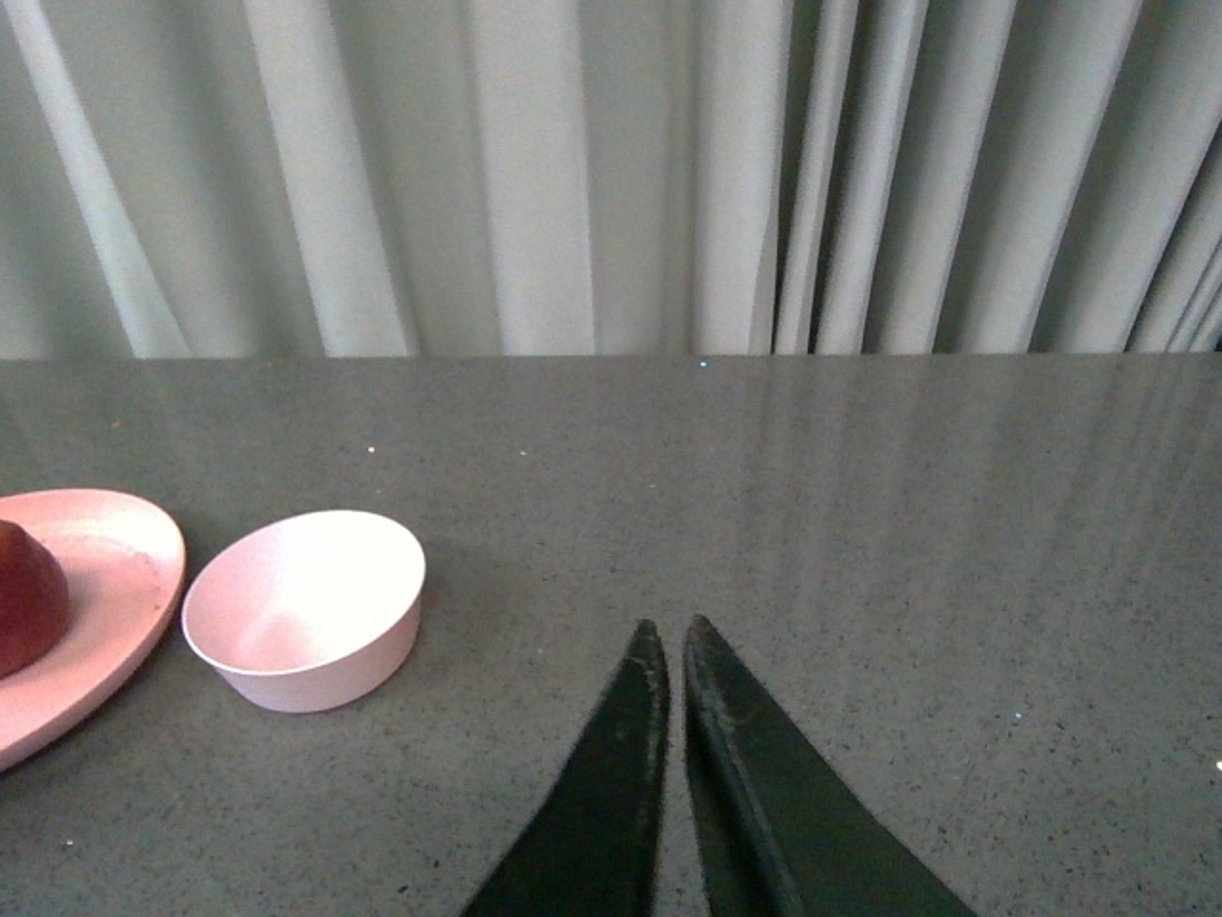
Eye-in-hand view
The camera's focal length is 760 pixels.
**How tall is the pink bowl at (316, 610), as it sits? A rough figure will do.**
It's 4cm tall.

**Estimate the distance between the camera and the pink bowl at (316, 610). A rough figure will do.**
Looks like 43cm.

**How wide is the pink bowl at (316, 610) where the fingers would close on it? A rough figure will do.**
That'd be about 12cm.

